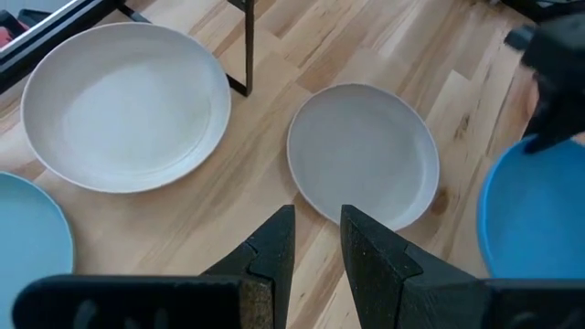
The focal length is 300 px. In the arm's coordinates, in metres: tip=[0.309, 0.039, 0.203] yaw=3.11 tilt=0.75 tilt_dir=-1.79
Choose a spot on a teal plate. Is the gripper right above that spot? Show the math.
Teal plate: pixel (37, 254)
Going straight down, the gripper lands at: (268, 262)
Offset right in the picture: about -0.211 m
Offset up in the picture: about 0.002 m
Picture right, in the arm's axes = (cos(yaw), sin(yaw)) = (cos(3.11), sin(3.11)) = (-1.000, 0.032)
Picture up, in the arm's axes = (-sin(yaw), cos(yaw)) = (-0.032, -1.000)
Move = offset right * picture right + offset up * picture up = -0.211 * (-1.000, 0.032) + 0.002 * (-0.032, -1.000) = (0.211, -0.009) m
Target = tip + move = (0.309, 0.039) + (0.211, -0.009) = (0.520, 0.030) m
Length of the move = sqrt(0.211^2 + (-0.009)^2) = 0.211 m
Lined up (within 0.02 m)? 0.211 >= 0.02, so no
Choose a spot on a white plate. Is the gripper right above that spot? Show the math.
White plate: pixel (362, 150)
Going straight down, the gripper lands at: (268, 262)
Offset right in the picture: about 0.112 m
Offset up in the picture: about 0.134 m
Picture right, in the arm's axes = (cos(yaw), sin(yaw)) = (cos(3.11), sin(3.11)) = (-1.000, 0.032)
Picture up, in the arm's axes = (-sin(yaw), cos(yaw)) = (-0.032, -1.000)
Move = offset right * picture right + offset up * picture up = 0.112 * (-1.000, 0.032) + 0.134 * (-0.032, -1.000) = (-0.116, -0.130) m
Target = tip + move = (0.309, 0.039) + (-0.116, -0.130) = (0.193, -0.091) m
Length of the move = sqrt((-0.116)^2 + (-0.130)^2) = 0.174 m
Lined up (within 0.02 m)? 0.174 >= 0.02, so no
